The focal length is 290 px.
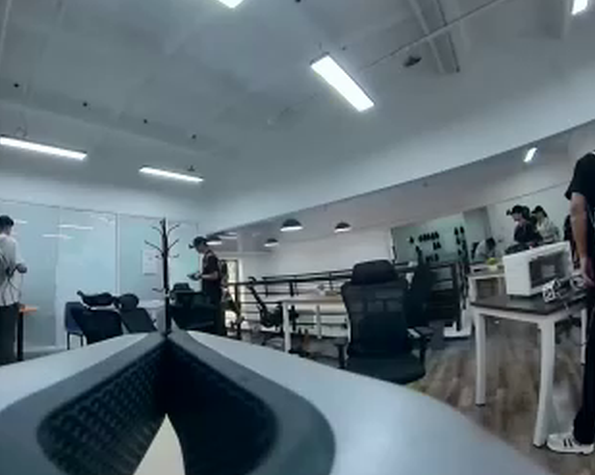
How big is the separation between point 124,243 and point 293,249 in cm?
352.0

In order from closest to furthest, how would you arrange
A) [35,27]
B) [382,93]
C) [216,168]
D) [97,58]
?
[35,27], [97,58], [382,93], [216,168]

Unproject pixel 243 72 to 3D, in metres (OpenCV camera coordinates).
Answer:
(-0.578, -2.160, 3.435)

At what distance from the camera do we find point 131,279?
461.4 cm

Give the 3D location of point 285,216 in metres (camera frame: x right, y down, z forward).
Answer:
(-0.199, -0.380, 5.440)

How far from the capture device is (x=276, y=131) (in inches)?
209.11

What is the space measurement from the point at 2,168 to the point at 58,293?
2.24 m

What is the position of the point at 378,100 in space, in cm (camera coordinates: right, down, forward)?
(136.2, -203.9, 446.8)

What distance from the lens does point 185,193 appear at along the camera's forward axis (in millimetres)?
5907

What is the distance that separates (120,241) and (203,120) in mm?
2642

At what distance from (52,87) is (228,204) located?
4.04 metres

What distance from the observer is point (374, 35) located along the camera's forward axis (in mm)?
3207

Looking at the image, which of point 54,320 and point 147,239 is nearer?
point 54,320

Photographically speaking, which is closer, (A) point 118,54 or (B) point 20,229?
(A) point 118,54

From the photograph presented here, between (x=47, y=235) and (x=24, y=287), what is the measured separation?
0.91m

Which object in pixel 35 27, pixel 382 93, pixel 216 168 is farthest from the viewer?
pixel 216 168

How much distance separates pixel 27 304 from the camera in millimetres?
3023

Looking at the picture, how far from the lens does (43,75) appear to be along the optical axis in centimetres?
228.2

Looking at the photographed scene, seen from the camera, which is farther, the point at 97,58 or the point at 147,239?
the point at 147,239

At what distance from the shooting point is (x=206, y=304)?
8.266 feet

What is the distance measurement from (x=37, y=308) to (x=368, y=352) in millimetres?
4200

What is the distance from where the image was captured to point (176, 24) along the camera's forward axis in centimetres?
234.6

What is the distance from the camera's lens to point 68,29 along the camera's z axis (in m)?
1.85
